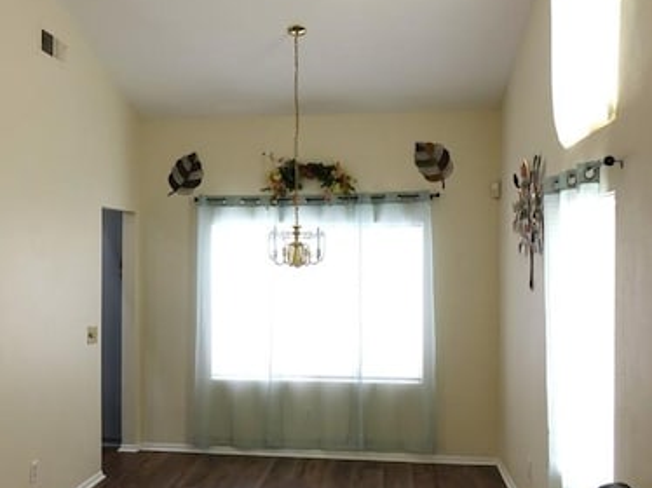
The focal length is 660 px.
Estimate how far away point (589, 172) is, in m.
2.735
